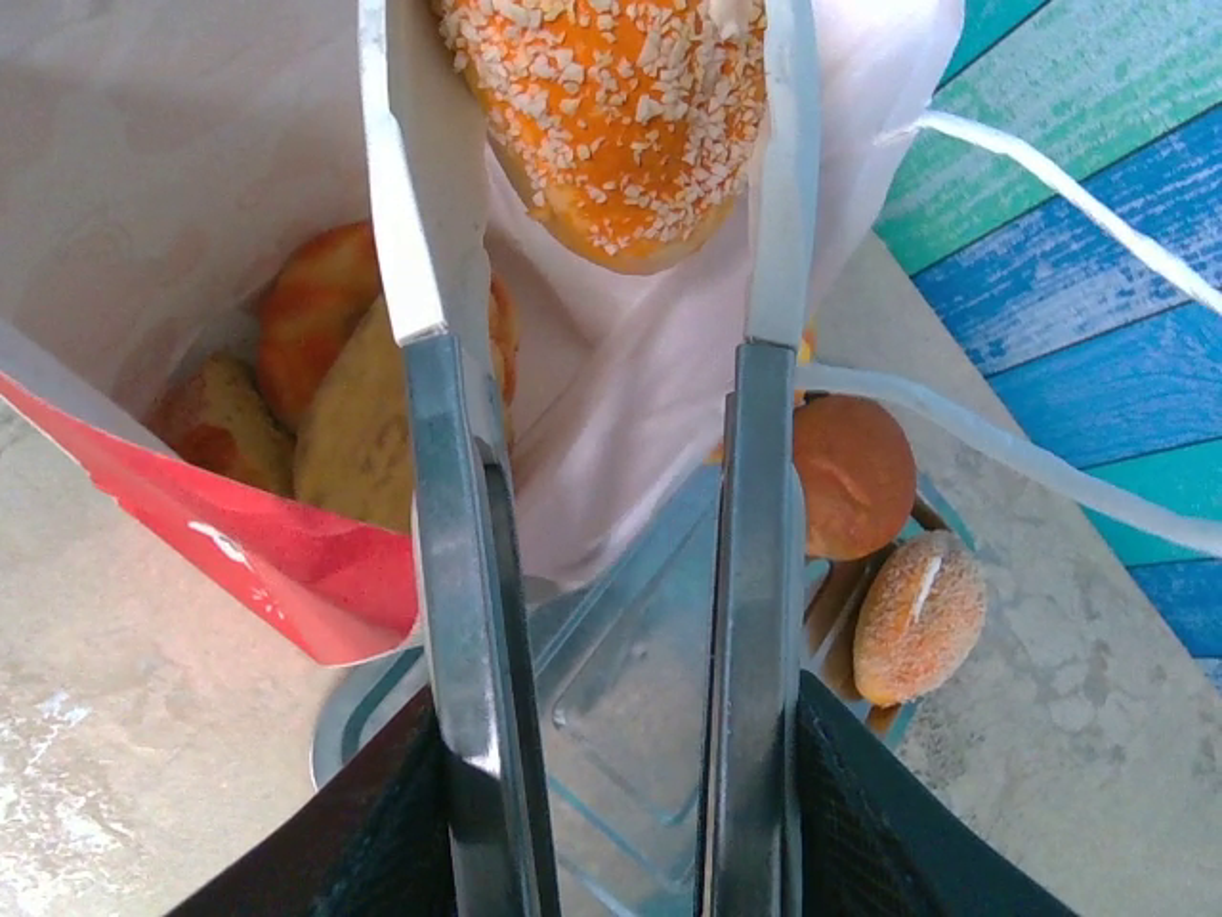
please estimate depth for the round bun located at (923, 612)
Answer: ~41 centimetres.
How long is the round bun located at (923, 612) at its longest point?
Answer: ~11 centimetres.
